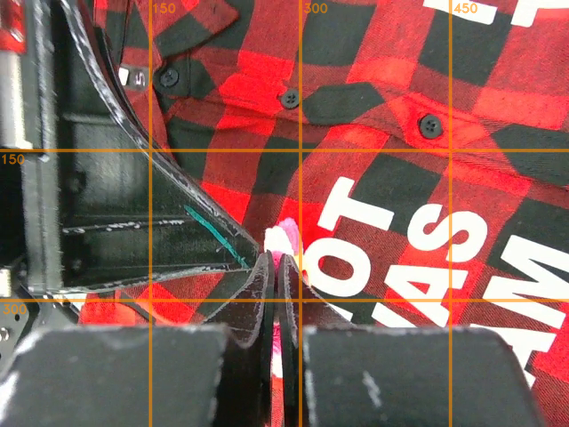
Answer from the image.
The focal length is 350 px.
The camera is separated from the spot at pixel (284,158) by 21 centimeters.
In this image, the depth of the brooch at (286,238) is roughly 17 centimeters.
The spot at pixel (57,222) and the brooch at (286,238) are 10 centimeters apart.
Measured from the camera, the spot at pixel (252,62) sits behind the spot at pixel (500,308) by 5 centimeters.
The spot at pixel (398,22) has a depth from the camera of 19 centimeters.
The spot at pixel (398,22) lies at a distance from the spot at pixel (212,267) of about 16 centimeters.
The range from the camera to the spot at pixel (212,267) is 16 centimeters.
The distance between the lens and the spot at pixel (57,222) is 12 centimeters.
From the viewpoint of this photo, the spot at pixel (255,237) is 21 centimeters away.
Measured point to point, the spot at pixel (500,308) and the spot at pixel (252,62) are 20 centimeters apart.
